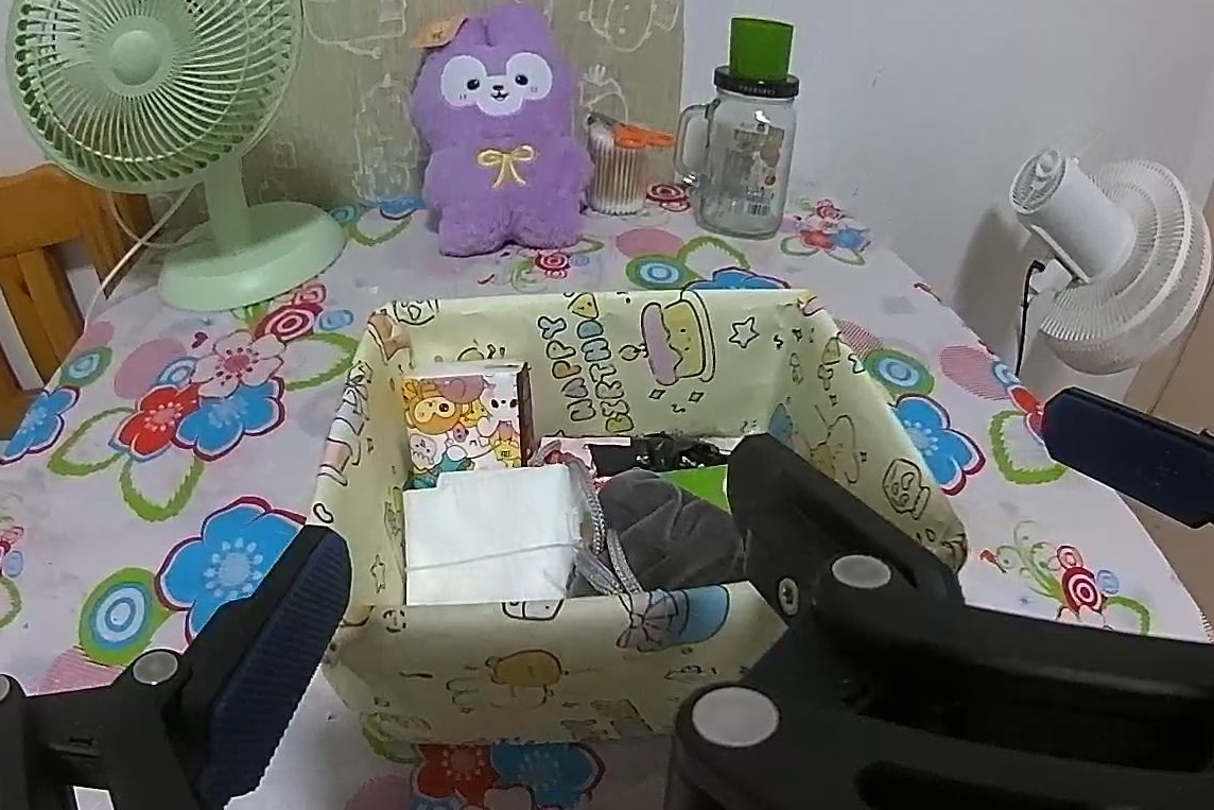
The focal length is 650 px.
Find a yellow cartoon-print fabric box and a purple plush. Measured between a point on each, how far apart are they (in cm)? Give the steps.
Yellow cartoon-print fabric box: pixel (856, 399), depth ≈ 23.2 cm
Purple plush: pixel (501, 144), depth ≈ 48.9 cm
Difference across the image ≈ 24.7 cm
Depth difference = 48.9 − 23.2 = 25.7 cm
Straight-line distance = √(difference across the image² + depth difference²) = √(24.7² + 25.7²) = 35.6 cm
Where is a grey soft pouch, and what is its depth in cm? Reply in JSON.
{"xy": [665, 543], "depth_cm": 19.6}
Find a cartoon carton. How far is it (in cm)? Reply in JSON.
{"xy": [464, 426], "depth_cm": 26.1}
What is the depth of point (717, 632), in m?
0.160
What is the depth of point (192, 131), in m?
0.349
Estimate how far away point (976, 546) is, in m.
0.279
